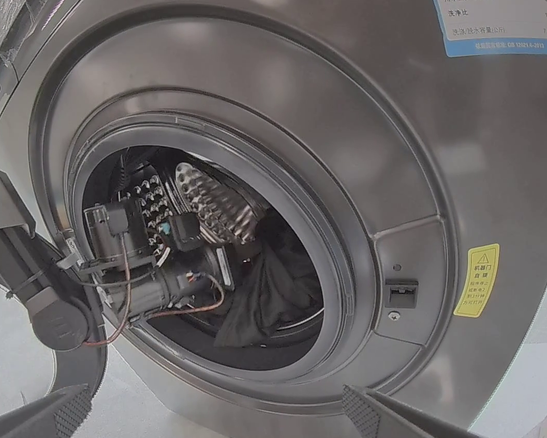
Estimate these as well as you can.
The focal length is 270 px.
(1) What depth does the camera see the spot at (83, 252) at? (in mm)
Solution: 289 millimetres
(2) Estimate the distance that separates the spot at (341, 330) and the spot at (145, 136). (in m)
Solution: 0.211 metres
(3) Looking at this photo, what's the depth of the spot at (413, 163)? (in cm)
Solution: 13.3 centimetres
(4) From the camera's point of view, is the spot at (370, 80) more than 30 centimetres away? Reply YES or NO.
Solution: NO
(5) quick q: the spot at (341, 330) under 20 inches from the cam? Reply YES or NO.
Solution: YES
